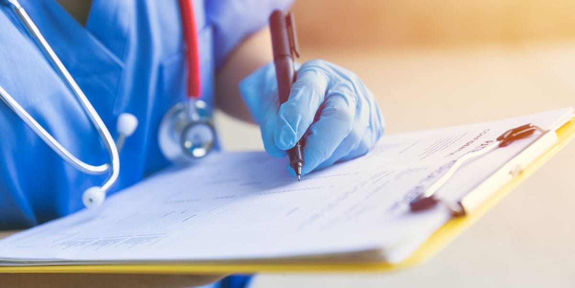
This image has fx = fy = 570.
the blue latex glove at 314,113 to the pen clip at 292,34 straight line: 0.089 meters
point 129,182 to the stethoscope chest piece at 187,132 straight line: 0.071 meters
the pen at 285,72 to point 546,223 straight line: 0.405 meters
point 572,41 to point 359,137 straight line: 0.494 meters
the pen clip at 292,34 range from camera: 0.476 meters
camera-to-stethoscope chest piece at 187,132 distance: 0.524 meters
